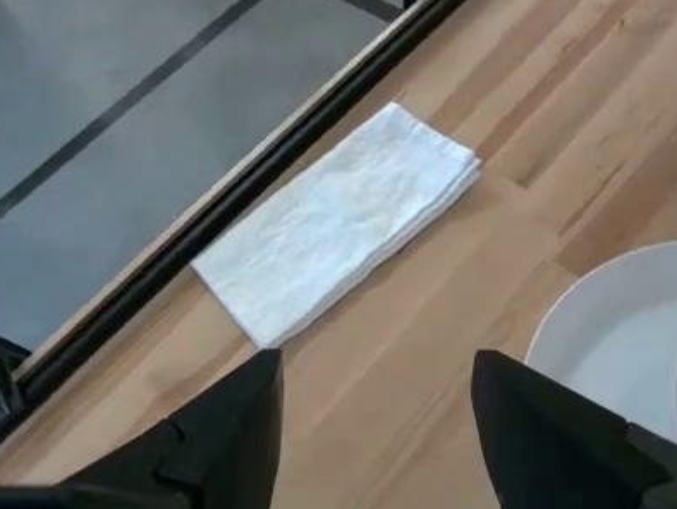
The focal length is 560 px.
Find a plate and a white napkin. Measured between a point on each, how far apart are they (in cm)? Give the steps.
Plate: at (619, 327), depth ≈ 39.6 cm
White napkin: at (303, 250), depth ≈ 46.3 cm
Gap in the image plane ≈ 23.8 cm
Depth gap = 46.3 − 39.6 = 6.7 cm
Total distance = √(gap in the image plane² + depth gap²) = √(23.8² + 6.7²) = 24.7 cm
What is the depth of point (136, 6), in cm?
214.6
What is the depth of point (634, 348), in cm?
38.8
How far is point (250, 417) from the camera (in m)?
0.076
